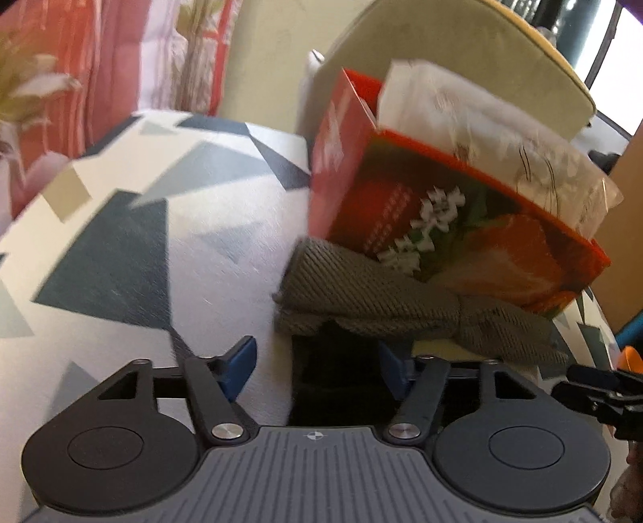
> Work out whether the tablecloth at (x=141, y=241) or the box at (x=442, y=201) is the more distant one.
the tablecloth
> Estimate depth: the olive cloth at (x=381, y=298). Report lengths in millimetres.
192 millimetres
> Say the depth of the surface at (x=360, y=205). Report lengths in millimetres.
180 millimetres
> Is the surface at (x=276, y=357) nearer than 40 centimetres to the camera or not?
yes
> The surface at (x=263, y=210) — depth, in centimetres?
27.7 centimetres
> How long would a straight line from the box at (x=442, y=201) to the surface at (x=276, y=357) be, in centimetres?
14.3 centimetres
